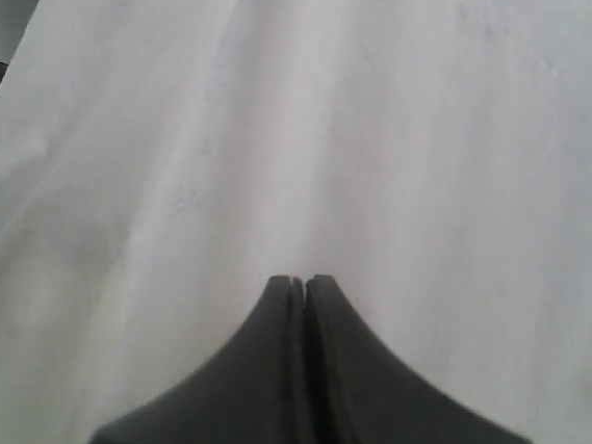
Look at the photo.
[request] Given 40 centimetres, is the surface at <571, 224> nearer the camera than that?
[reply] no
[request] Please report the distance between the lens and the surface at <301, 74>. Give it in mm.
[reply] 679 millimetres
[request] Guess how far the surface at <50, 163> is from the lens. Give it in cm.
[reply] 59.6 centimetres
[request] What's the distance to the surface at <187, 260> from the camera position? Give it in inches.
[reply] 26.6 inches
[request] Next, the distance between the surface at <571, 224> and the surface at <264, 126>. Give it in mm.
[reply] 562 millimetres
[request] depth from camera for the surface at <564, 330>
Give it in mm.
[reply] 893 millimetres
